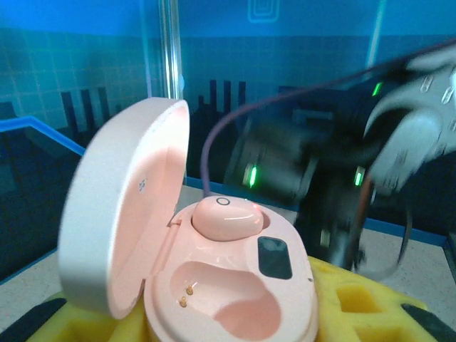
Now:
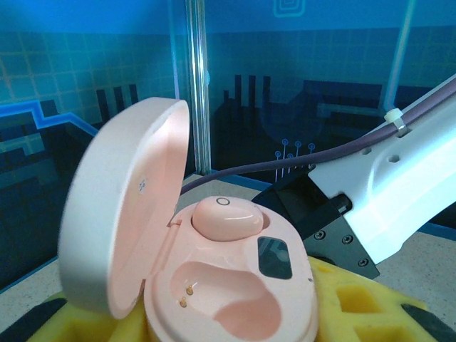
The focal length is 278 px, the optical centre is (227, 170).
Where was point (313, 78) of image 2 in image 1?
[288, 84]
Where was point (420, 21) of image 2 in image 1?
[388, 30]
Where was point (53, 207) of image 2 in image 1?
[11, 219]
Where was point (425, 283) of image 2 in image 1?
[400, 288]
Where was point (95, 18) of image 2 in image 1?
[59, 15]
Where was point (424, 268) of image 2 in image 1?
[398, 272]
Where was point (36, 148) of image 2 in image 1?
out of view
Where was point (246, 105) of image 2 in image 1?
[221, 111]
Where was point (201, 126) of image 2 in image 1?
hidden
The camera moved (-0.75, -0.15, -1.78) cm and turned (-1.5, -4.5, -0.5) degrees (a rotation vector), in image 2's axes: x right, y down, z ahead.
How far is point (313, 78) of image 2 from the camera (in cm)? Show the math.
Same point in image 1: (288, 84)
Lens distortion: small
Corrected for the turn = (288, 84) rotated by (1.5, 4.5, 0.5) degrees = (313, 75)
Parallax in y = 75 − 78 = -3 px, too small to triangulate
Depth ≈ 66.1 cm
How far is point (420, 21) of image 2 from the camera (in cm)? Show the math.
Same point in image 1: (388, 30)
Lens distortion: small
Corrected for the turn = (388, 30) rotated by (1.5, 4.5, 0.5) degrees = (423, 15)
Parallax in y = 15 − 21 = -6 px, too small to triangulate
Depth ≈ 52.5 cm
